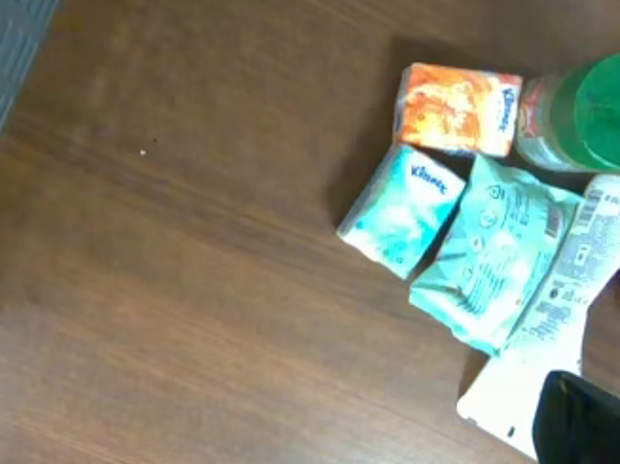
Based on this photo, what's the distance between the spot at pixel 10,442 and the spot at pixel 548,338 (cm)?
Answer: 36.4cm
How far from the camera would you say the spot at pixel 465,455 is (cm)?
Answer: 45.8cm
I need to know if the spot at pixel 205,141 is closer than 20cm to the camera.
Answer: no
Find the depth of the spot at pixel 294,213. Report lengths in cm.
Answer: 42.4cm
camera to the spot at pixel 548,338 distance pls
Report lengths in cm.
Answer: 41.1cm
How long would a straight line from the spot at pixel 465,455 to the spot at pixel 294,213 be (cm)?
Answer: 21.0cm
